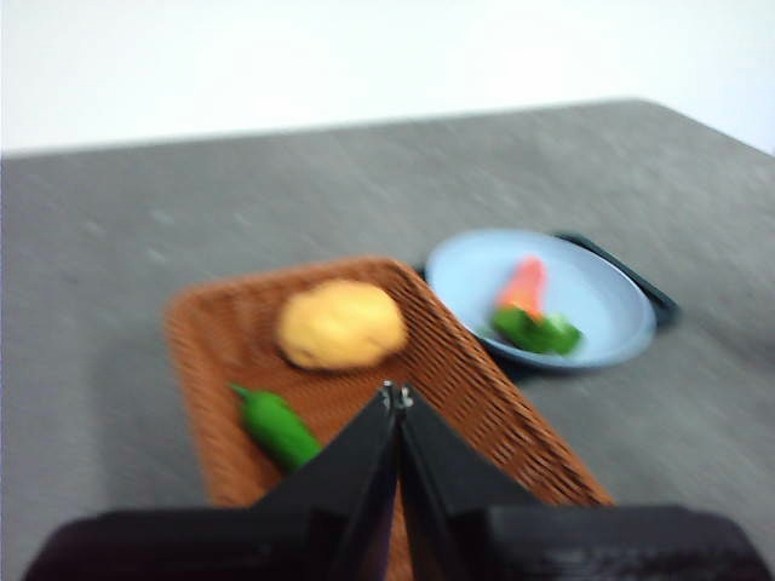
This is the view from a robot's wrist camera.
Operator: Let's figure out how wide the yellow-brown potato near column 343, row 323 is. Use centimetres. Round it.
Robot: 9 centimetres
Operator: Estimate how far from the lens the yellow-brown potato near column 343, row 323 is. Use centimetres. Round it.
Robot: 39 centimetres
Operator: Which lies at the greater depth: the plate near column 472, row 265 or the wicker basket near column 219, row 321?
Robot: the plate
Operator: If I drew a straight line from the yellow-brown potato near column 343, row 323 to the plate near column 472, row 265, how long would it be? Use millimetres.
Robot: 219 millimetres
